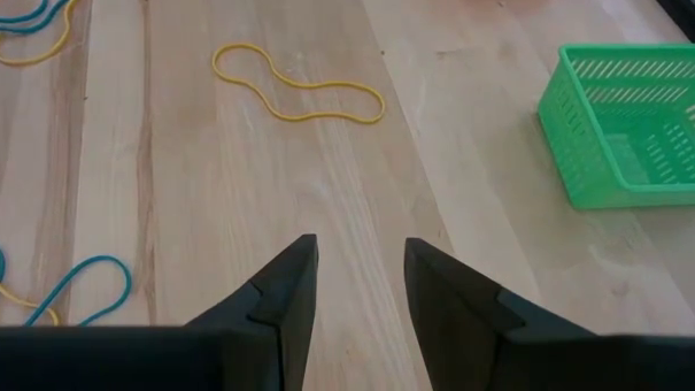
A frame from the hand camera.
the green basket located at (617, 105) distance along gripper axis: 207 millimetres
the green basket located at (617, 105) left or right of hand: right
